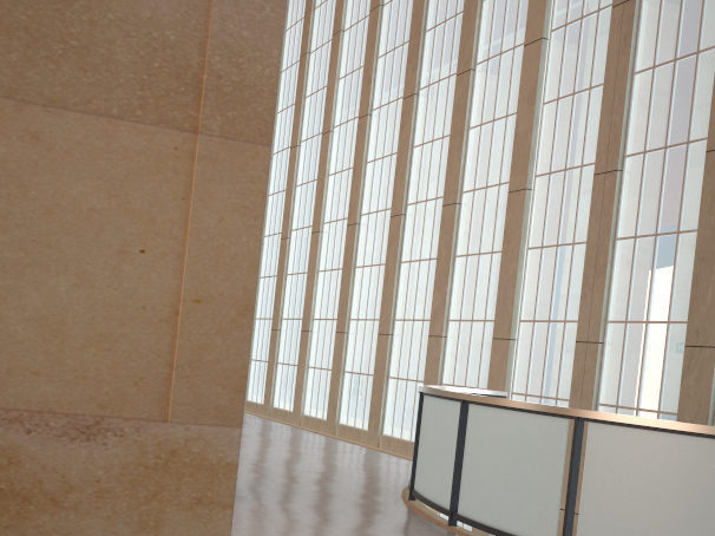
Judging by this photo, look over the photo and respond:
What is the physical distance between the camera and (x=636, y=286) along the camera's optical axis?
67.7 ft

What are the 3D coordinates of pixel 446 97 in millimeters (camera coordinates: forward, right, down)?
(29287, 2430, -4631)

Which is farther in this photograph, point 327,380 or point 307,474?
point 327,380

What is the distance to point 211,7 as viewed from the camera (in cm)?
763

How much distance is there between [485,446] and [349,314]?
20.7 m

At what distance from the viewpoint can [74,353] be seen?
23.4ft

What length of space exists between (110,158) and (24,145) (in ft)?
1.89

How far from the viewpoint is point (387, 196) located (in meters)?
32.0

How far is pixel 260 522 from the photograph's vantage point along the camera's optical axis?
12217mm

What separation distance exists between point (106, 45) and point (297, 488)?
388 inches

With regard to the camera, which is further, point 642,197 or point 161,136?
point 642,197

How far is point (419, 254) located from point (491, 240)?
12.7 ft

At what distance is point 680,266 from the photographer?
19565mm

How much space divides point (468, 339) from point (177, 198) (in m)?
19.4

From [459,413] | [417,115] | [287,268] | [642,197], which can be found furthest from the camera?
[287,268]

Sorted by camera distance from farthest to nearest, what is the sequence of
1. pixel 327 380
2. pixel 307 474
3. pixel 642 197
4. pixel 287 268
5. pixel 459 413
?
pixel 287 268
pixel 327 380
pixel 642 197
pixel 307 474
pixel 459 413

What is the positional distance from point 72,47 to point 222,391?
8.47 feet

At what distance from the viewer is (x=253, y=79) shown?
25.3 ft

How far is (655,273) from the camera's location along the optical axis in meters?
20.2

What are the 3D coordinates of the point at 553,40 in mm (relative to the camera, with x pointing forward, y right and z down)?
(24724, 4497, -5169)

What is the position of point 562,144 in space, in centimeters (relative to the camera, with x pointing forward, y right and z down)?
(2378, 455, -272)

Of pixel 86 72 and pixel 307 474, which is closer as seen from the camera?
pixel 86 72

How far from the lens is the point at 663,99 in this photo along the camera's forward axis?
20.8 m
